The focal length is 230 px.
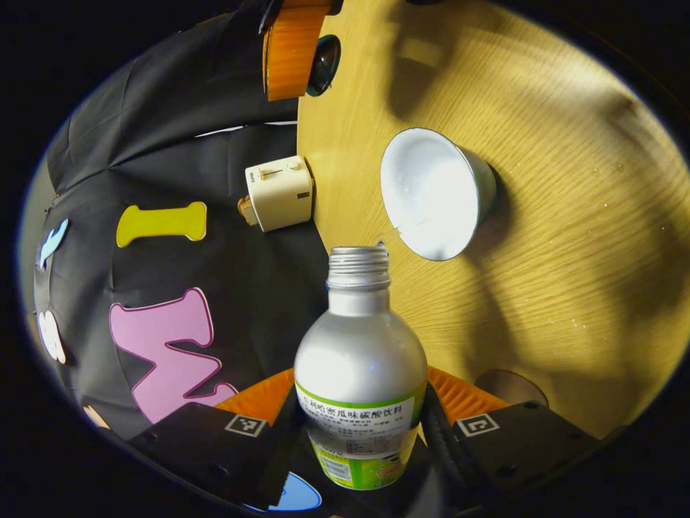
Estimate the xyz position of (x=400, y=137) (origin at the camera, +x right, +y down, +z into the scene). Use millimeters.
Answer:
(30, -78, 109)

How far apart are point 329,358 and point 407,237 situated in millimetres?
90

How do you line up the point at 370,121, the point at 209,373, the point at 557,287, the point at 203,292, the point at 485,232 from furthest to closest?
1. the point at 203,292
2. the point at 209,373
3. the point at 370,121
4. the point at 485,232
5. the point at 557,287

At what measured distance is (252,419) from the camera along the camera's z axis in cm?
6.6

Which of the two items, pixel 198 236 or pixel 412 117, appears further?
pixel 198 236

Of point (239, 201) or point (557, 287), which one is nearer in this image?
point (557, 287)

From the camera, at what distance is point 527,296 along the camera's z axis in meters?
0.104

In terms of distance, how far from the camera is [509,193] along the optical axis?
10.0cm

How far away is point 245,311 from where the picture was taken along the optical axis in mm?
487

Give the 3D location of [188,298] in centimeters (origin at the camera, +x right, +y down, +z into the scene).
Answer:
(-37.5, 10.3, 44.9)

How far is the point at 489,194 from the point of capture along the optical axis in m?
0.092

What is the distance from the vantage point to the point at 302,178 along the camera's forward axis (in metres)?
0.531

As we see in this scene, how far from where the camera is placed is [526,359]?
0.351 feet

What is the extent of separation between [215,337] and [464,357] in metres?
0.482

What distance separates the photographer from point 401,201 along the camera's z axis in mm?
139

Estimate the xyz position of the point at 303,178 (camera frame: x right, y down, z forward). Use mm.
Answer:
(-105, -225, 532)

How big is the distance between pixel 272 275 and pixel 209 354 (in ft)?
0.887

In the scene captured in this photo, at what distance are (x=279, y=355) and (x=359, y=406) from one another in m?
0.444

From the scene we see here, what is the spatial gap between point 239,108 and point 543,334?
0.848m

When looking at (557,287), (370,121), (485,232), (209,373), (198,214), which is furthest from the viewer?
(198,214)

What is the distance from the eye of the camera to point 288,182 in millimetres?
522

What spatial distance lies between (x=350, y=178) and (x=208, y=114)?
624mm
